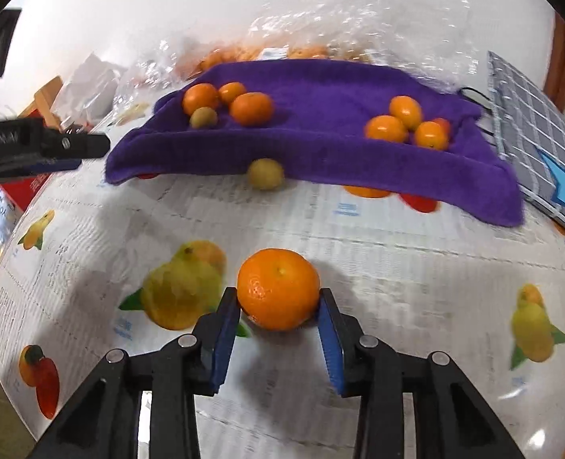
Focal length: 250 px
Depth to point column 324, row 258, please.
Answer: 14.4 cm.
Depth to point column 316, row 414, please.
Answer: 9.2 cm.
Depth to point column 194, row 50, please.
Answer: 33.9 cm.
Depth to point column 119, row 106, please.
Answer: 30.3 cm.
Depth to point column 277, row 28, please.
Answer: 33.8 cm.
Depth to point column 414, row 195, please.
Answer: 16.8 cm.
